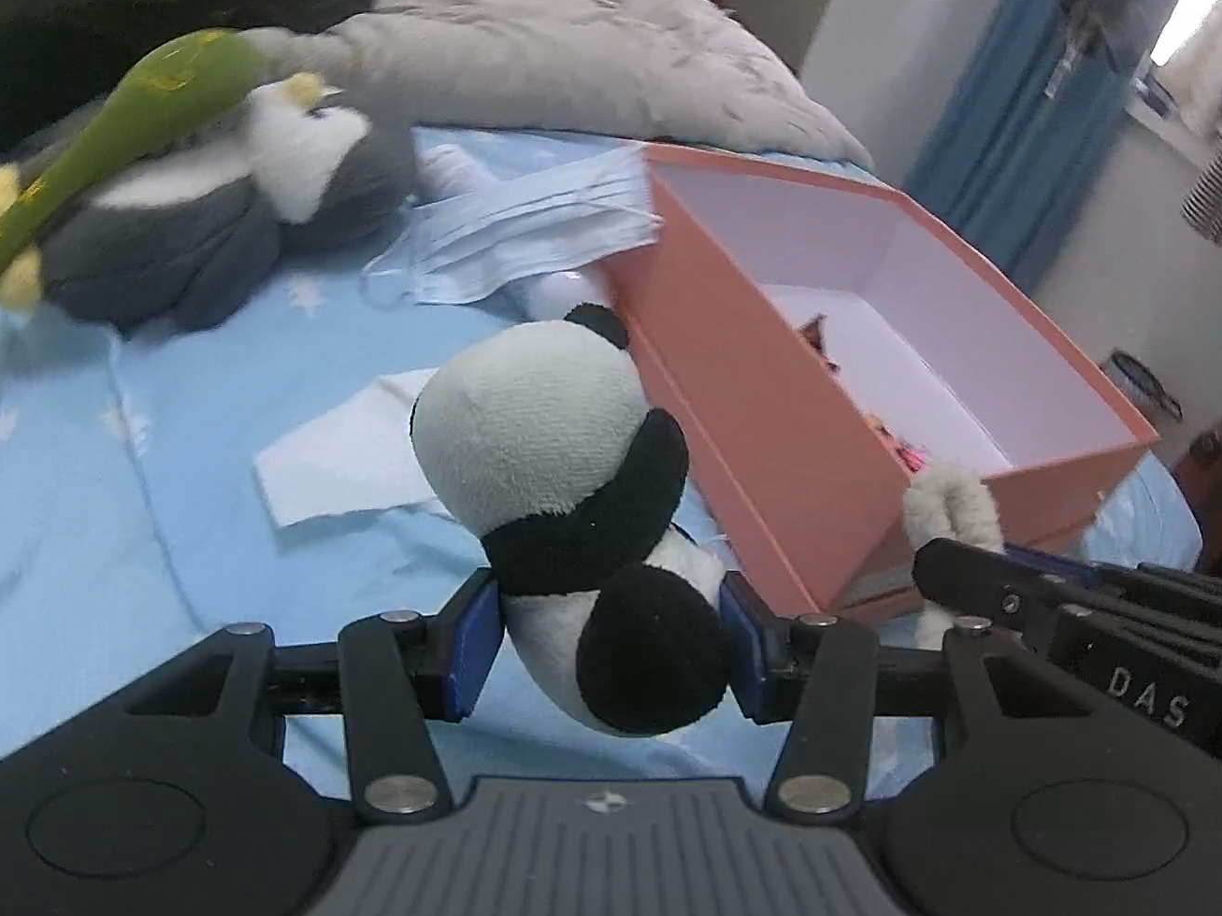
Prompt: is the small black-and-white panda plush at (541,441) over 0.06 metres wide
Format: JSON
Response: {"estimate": false}

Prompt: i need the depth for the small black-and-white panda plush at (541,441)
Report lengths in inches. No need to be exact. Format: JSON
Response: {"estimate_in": 6}

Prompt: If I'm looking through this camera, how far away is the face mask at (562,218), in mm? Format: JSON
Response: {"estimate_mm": 445}

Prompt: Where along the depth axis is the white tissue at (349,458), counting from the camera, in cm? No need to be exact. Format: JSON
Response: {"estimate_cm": 34}

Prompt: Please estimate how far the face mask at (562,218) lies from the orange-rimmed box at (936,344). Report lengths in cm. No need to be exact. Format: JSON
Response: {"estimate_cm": 36}

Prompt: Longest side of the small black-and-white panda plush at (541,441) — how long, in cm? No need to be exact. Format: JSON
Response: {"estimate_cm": 9}

